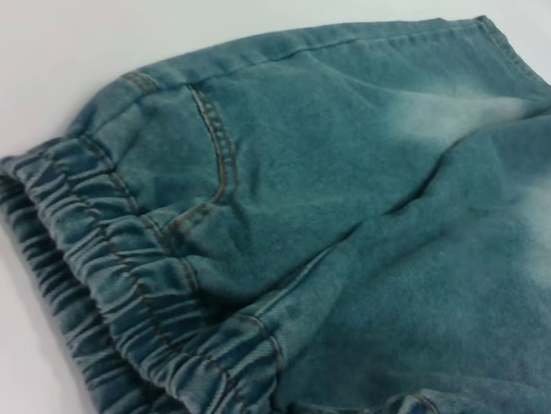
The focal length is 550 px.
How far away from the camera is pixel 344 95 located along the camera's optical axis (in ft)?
1.13

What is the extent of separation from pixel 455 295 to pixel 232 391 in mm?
139

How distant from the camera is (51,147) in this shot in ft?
0.70

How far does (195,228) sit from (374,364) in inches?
3.82

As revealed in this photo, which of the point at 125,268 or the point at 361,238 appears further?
the point at 361,238

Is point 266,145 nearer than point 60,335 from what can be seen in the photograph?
No

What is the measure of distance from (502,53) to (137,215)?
42.8 cm

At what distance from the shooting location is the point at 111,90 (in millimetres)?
250

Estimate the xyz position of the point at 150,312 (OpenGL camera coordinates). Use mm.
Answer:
(-44, -37, -190)

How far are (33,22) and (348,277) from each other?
192 millimetres

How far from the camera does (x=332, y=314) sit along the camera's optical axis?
23.4 centimetres

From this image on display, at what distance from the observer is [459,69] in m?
0.46

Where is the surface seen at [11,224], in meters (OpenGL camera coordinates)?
(-0.097, -0.007, -0.200)

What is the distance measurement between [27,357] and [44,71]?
133mm

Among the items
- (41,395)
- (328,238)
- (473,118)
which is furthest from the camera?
(473,118)

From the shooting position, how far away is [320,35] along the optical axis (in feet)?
1.23

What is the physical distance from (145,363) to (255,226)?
7.7cm

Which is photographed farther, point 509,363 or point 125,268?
point 509,363

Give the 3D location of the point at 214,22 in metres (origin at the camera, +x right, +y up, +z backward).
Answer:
(-0.037, 0.111, -0.330)

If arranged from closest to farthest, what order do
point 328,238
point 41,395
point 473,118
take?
point 41,395 < point 328,238 < point 473,118

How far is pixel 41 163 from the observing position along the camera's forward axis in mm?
206

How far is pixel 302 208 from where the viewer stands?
0.26 metres

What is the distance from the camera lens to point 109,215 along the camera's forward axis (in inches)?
8.14
